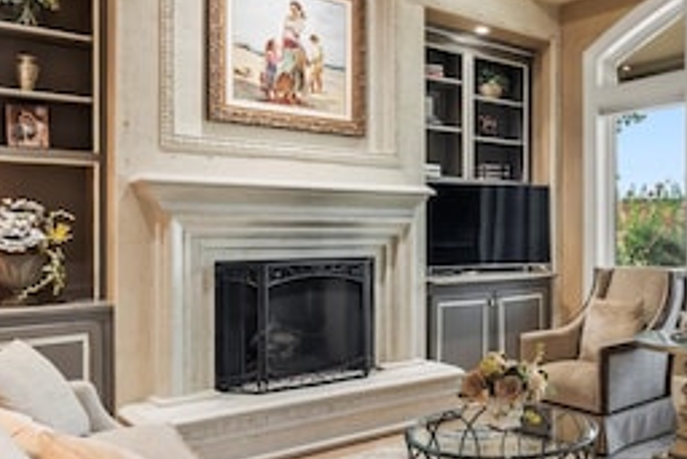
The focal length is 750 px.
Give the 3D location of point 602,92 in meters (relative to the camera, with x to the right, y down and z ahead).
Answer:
(2.08, -1.11, 5.73)

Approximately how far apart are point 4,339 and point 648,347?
3211 millimetres

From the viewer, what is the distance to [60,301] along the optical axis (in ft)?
15.1

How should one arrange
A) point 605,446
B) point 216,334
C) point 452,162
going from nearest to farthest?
point 605,446 → point 216,334 → point 452,162

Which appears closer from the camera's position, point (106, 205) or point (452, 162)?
point (106, 205)

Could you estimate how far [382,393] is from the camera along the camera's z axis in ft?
15.5

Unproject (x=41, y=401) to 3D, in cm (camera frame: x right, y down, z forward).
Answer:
(-96, 58, 293)

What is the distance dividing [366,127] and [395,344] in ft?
4.88

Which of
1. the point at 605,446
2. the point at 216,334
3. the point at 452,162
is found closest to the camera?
the point at 605,446

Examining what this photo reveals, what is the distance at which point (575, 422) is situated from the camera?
305 centimetres

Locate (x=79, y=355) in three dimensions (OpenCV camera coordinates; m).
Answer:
(-1.28, 0.65, 4.41)

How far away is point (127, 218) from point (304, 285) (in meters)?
1.07

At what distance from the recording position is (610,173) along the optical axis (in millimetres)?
5792

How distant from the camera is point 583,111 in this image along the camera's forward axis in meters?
5.87

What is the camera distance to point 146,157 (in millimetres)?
4544

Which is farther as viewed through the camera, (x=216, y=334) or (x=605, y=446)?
(x=216, y=334)

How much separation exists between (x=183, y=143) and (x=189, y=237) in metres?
0.54

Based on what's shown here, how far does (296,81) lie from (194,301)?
4.95ft

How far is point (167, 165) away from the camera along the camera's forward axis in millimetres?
4612

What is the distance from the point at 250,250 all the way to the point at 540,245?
2395 millimetres

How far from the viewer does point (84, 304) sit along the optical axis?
4403 mm

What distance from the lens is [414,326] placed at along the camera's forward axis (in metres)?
5.25
